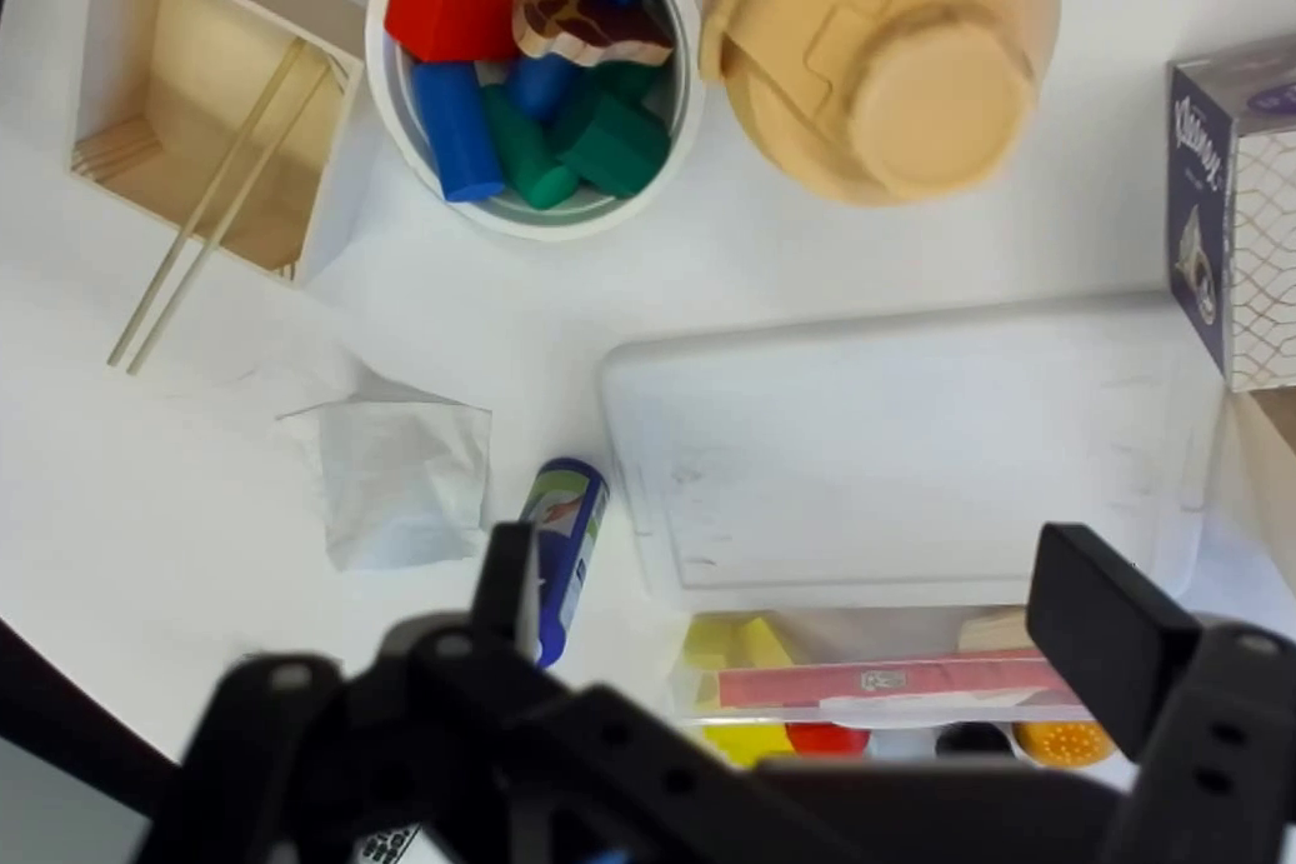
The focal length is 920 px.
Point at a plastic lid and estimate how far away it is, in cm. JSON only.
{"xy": [902, 464], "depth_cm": 53.5}
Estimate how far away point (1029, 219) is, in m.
0.45
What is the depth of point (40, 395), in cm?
64.3
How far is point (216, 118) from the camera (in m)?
0.50
